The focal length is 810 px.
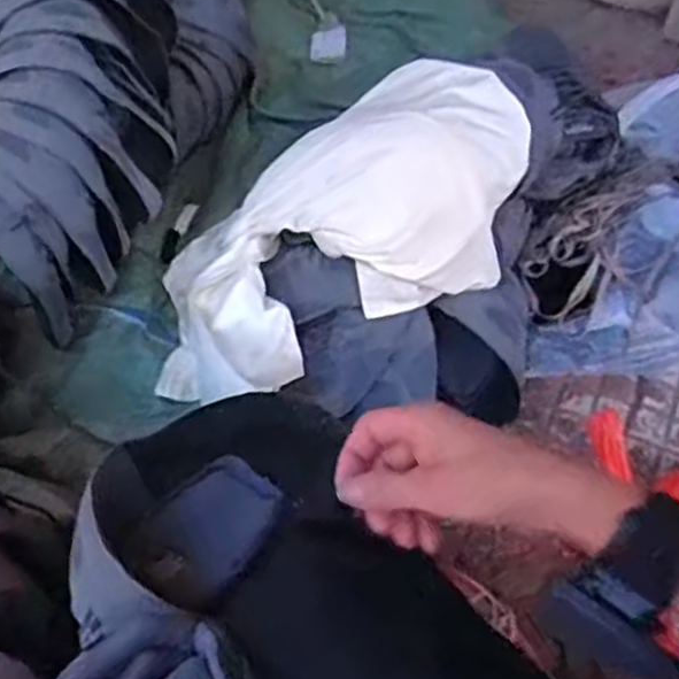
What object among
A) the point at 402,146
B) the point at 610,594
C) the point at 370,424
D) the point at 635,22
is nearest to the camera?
the point at 610,594

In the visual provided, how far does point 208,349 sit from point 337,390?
0.150 metres

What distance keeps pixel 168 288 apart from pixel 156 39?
32.7cm

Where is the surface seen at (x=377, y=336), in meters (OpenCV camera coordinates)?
(0.041, -0.004, 0.890)

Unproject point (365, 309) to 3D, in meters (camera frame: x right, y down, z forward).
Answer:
(0.028, -0.033, 0.871)

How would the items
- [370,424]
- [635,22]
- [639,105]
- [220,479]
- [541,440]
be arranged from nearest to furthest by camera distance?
[370,424] → [220,479] → [541,440] → [639,105] → [635,22]

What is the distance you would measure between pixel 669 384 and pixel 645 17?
0.723 meters

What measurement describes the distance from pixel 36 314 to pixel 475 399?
21.66 inches

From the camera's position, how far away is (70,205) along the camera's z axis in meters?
0.934

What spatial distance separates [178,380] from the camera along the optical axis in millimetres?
966

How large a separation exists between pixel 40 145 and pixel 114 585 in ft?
1.910

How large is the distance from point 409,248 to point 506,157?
13.7 cm

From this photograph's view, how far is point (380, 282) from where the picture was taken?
847 millimetres

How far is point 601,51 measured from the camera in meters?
1.330

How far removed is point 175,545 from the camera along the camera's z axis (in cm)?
58.2

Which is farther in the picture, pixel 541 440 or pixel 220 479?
pixel 541 440

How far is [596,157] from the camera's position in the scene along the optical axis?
3.140 feet

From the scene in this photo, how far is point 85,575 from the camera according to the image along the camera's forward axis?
0.519 metres

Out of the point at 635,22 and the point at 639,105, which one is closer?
the point at 639,105

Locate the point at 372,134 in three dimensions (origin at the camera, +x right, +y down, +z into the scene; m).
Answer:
(0.033, -0.201, 0.787)

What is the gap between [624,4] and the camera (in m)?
1.378

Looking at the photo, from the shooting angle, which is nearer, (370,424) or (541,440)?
(370,424)

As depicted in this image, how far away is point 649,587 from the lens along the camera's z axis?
0.387 metres
